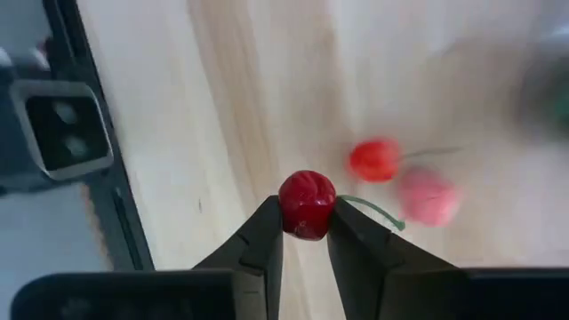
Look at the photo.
For the point at x=497, y=254 versus the small red cherry at x=306, y=204, the deeper object is the point at x=497, y=254.
The point at x=58, y=61 sits 16.8cm from the camera.
The point at x=495, y=152 appears at a camera distance of 15.9cm.
Seen from the camera, of the point at x=473, y=47 and the point at x=221, y=229 the further one is the point at x=221, y=229.
The point at x=492, y=71 appears at a camera distance of 15.2cm.
The point at x=554, y=260 sits 16.7cm from the camera.
In the real scene, the point at x=495, y=152 and the small red cherry at x=306, y=204 are separated by 13.1cm, point to point.
